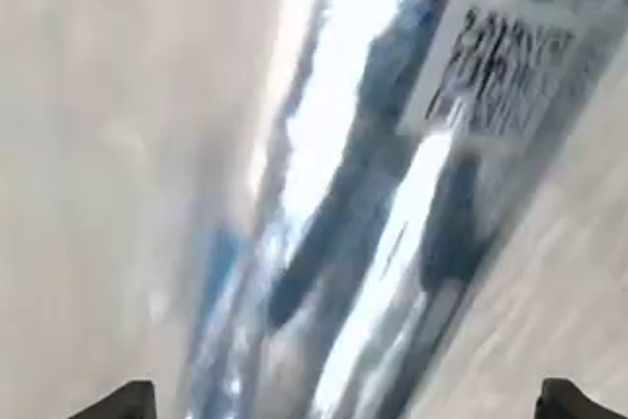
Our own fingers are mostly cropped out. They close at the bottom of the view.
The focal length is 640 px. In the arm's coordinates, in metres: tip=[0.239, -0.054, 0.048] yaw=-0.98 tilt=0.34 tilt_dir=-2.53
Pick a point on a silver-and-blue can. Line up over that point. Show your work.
Silver-and-blue can: pixel (366, 241)
Where the gripper would land: (328, 223)
Error right in the picture ≈ 0.009 m
Error up in the picture ≈ -0.006 m
Picture right, in the arm's axes = (cos(yaw), sin(yaw)) = (cos(-0.98), sin(-0.98)) = (0.557, -0.830)
Picture up, in the arm's axes = (-sin(yaw), cos(yaw)) = (0.830, 0.557)
Move = error right × picture right + error up × picture up = 0.009 × (0.557, -0.830) + (-0.006) × (0.830, 0.557) = (0.000, -0.011) m
Target = tip + move = (0.239, -0.054) + (0.000, -0.011) = (0.239, -0.065) m
Length of the move = √(0.000² + (-0.011)²) = 0.011 m
Lined up already (within 0.02 m)? 0.011 < 0.02, so yes
